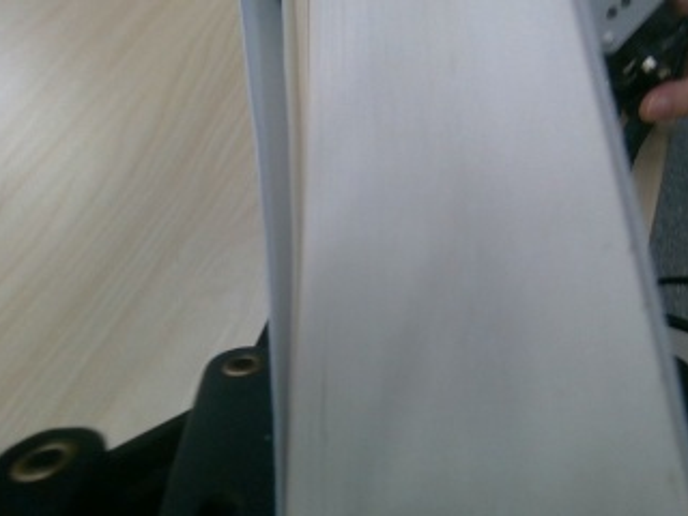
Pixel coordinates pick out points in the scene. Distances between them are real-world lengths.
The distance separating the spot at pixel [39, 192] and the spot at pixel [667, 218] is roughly 121.0 centimeters.
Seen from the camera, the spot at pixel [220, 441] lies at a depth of 6.7 centimeters.
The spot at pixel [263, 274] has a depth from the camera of 30.1 centimeters.
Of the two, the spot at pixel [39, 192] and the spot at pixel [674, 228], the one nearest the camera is the spot at pixel [39, 192].
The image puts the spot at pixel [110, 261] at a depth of 30.5 centimeters.
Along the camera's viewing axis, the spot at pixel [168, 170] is 33.1 centimeters out.
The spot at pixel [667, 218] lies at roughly 104.8 centimeters from the camera.
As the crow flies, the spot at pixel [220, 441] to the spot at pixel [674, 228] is 125.8 centimeters.
